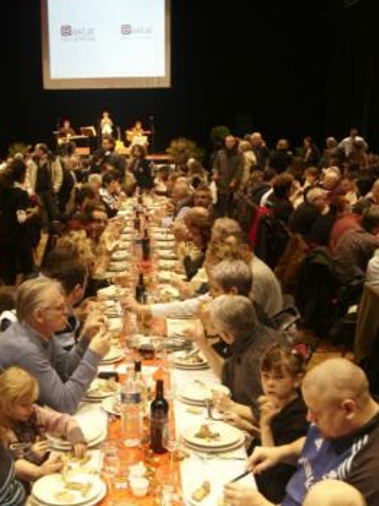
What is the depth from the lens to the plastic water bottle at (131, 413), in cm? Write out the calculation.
Opposite edges: (130, 372), (133, 446)
Actual span parallel to the image plane ~ 29.7 cm
Apparent span = sqrt((133 - 130)**2 + (446 - 372)**2) = 74 px
Focal length ~ 770 px
Distance = focal length * actual span / apparent span = 770 * 29.7 / 74 = 309.0 cm
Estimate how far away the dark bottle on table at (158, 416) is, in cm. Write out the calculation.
Opposite edges: (160, 378), (157, 453)
Actual span parallel to the image plane ~ 28.8 cm
Apparent span = sqrt((160 - 157)**2 + (453 - 378)**2) = 75 px
Distance = focal length * actual span / apparent span = 770 * 28.8 / 75 = 295.7 cm
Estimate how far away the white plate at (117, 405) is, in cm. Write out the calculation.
Opposite edges: (101, 405), (147, 405)
Actual span parallel to the image plane ~ 20.3 cm
Apparent span = 147 - 101 = 46 px
Distance = focal length * actual span / apparent span = 770 * 20.3 / 46 = 339.8 cm
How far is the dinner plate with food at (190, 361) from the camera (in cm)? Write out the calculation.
Opposite edges: (169, 362), (207, 362)
Actual span parallel to the image plane ~ 20.1 cm
Apparent span = 207 - 169 = 38 px
Distance = focal length * actual span / apparent span = 770 * 20.1 / 38 = 407.3 cm
